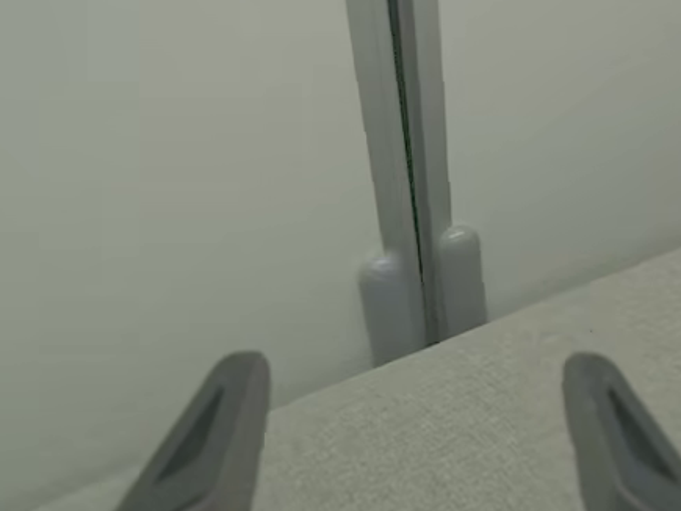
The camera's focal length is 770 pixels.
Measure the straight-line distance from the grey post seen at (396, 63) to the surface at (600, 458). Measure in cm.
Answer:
My estimate is 48.7 cm.
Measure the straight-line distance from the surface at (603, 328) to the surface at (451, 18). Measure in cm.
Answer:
My estimate is 28.8 cm.
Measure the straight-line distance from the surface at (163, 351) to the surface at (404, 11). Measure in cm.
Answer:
My estimate is 29.3 cm.
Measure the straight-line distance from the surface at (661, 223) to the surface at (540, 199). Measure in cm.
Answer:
My estimate is 14.4 cm.
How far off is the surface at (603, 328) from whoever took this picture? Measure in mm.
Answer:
I'd estimate 313 mm.
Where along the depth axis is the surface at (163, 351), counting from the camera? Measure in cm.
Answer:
About 57.4 cm from the camera.
